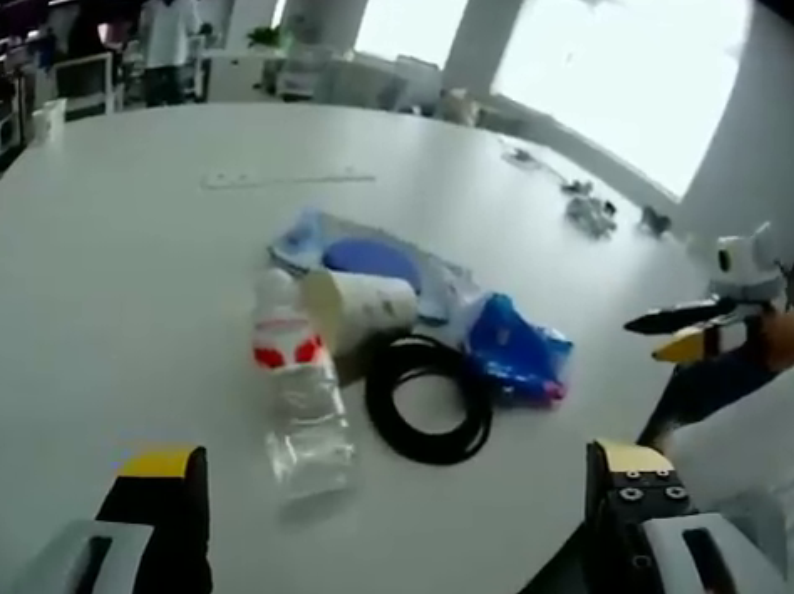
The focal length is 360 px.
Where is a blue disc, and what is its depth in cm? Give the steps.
Position in the image: (357, 255)
Opposite edges: (327, 248), (417, 272)
Size in the image = √((417 − 327)² + (272 − 248)²) = 93 px
Actual size ≈ 10.5 cm
Distance from the camera = focal length × actual size ÷ size in the image = 360 × 10.5 ÷ 93 = 40.6 cm
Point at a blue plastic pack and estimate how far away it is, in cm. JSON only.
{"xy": [521, 355], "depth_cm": 31.3}
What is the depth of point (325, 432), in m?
0.19
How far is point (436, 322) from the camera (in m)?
0.36
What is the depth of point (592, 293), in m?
0.52
